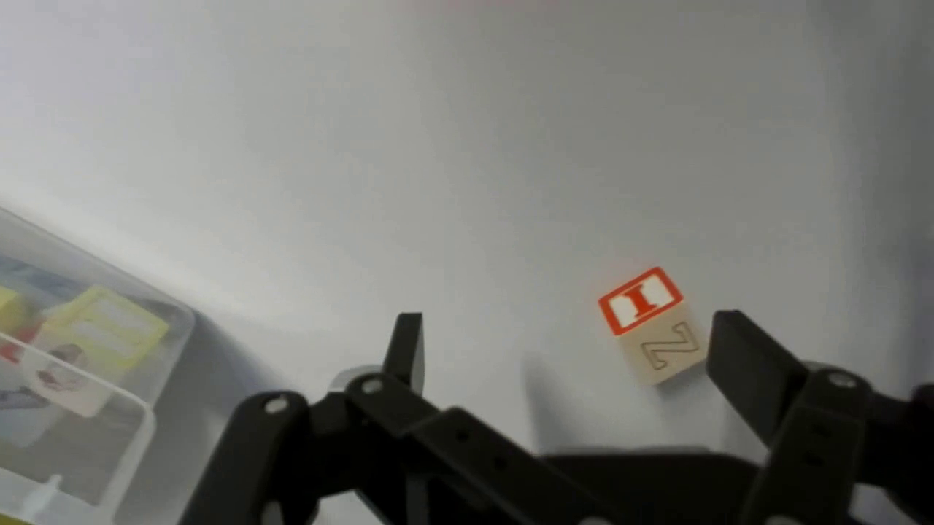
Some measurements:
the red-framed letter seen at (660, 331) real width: 3.0 centimeters
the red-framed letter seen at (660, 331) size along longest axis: 4.3 centimeters
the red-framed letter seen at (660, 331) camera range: 21.2 centimeters
